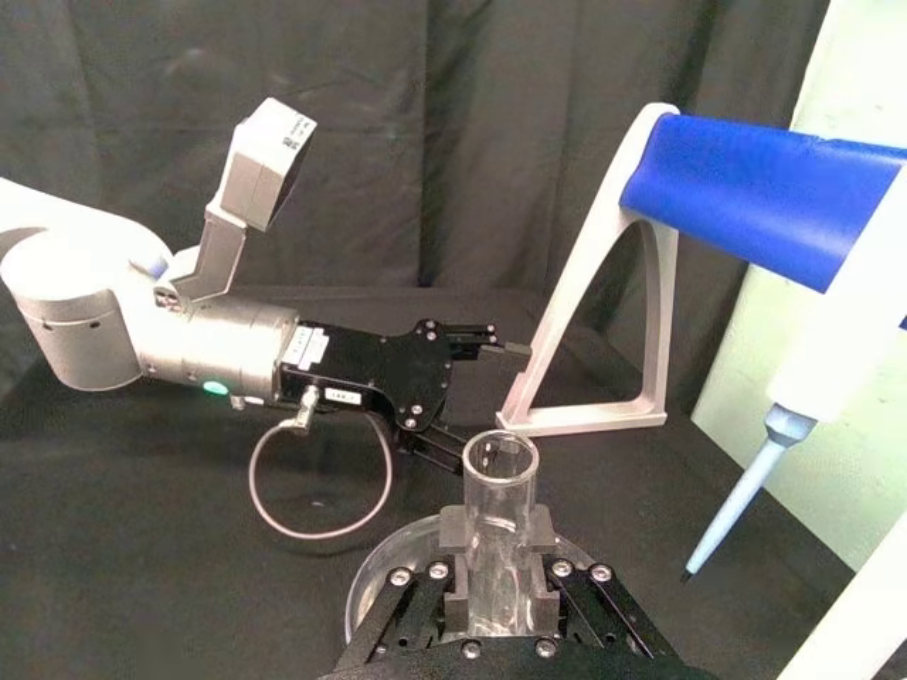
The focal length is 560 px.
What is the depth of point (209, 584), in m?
0.323
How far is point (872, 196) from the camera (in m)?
0.248
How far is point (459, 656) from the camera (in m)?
0.099
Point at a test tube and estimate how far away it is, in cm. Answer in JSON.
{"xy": [499, 456], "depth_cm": 13.9}
